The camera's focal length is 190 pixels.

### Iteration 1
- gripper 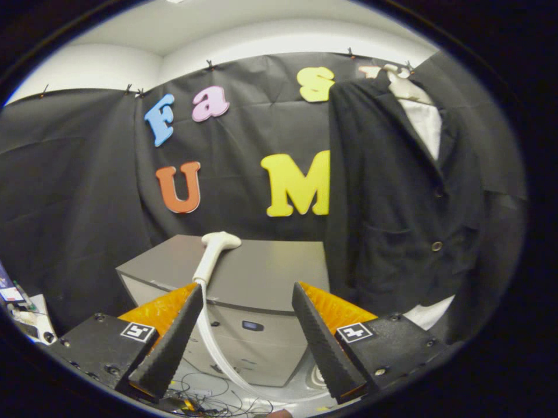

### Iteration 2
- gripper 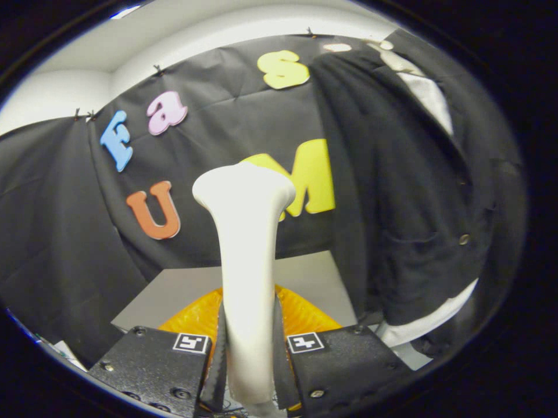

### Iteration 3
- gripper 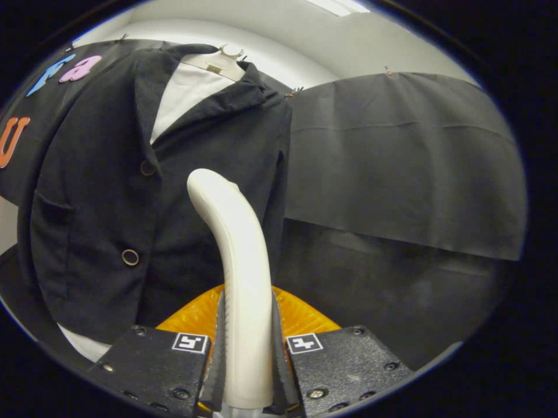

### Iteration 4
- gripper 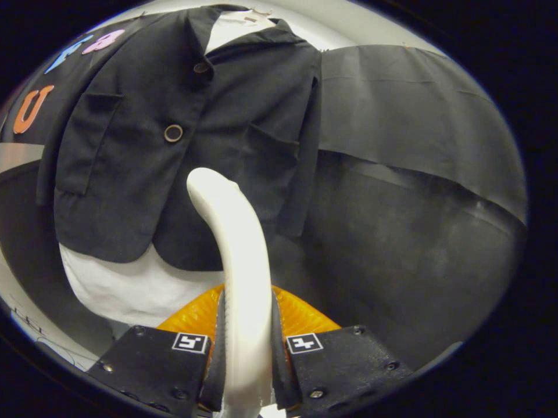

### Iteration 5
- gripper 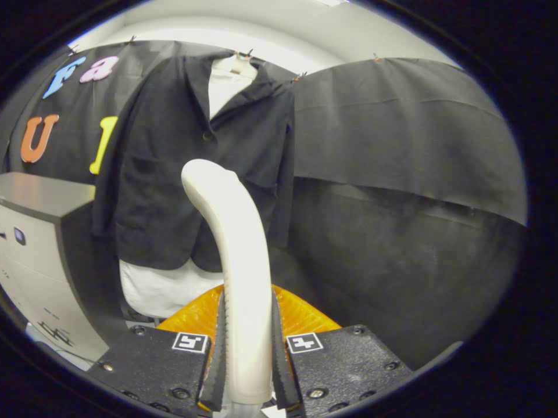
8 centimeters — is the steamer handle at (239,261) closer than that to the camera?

Nope.

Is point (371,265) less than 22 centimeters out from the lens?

Nope.

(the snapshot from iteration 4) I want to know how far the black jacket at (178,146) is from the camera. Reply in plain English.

About 18.3 centimeters.

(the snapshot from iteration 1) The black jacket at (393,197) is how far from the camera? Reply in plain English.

That's 29.6 centimeters.

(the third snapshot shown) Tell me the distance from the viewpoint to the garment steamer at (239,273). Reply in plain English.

The camera is 10.1 centimeters from the garment steamer at (239,273).

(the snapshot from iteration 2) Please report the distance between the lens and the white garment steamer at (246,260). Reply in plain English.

It's roughly 10.8 centimeters from the lens.

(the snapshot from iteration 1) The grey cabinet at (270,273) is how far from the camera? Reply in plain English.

Approximately 39.2 centimeters.

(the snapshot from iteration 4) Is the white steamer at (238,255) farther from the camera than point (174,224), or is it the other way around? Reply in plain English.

Probably point (174,224).

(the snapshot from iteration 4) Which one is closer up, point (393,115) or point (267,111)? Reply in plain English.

Point (267,111) is closest.

